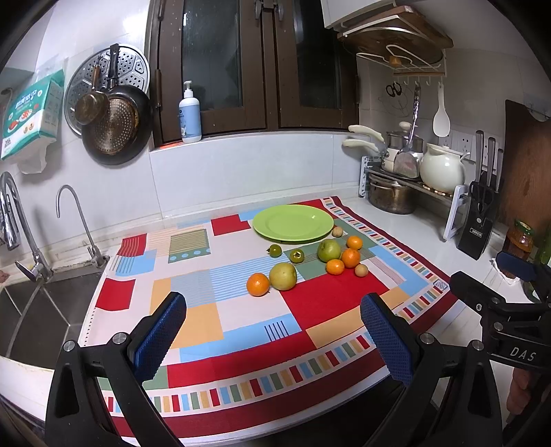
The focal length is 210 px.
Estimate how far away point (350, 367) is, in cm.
22.4
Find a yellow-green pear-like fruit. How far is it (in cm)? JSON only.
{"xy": [282, 276], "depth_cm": 34.9}
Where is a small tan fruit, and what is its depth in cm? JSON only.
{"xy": [361, 270], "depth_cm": 37.6}
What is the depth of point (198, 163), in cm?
55.3
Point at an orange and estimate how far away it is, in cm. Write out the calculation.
Position in the image: (257, 284)
Opposite edges: (251, 275), (264, 294)
Size in the image = √((264 - 251)² + (294 - 275)²) = 23 px
Physical size ≈ 4.0 cm
Depth = focal length × physical size / size in the image = 210 × 4.0 / 23 = 36.5 cm
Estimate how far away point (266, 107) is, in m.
0.605
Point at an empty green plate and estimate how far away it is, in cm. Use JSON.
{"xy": [293, 222], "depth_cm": 59.3}
